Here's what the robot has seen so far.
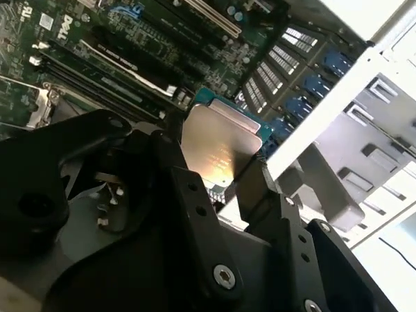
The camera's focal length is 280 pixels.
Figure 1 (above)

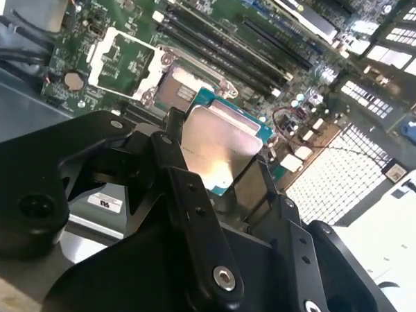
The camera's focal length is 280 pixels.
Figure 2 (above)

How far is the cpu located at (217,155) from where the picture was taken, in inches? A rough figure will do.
It's 6 inches away.

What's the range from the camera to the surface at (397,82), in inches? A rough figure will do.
The camera is 9 inches from the surface at (397,82).

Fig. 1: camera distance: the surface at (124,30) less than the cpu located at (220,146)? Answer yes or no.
No

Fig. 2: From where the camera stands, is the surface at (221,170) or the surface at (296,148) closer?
Looks like the surface at (221,170).

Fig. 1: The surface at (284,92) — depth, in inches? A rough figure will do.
The camera is 9 inches from the surface at (284,92).

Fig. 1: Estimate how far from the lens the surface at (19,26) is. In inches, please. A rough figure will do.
It's roughly 11 inches from the lens.

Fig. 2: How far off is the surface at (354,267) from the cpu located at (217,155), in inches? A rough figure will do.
Somewhere around 3 inches.

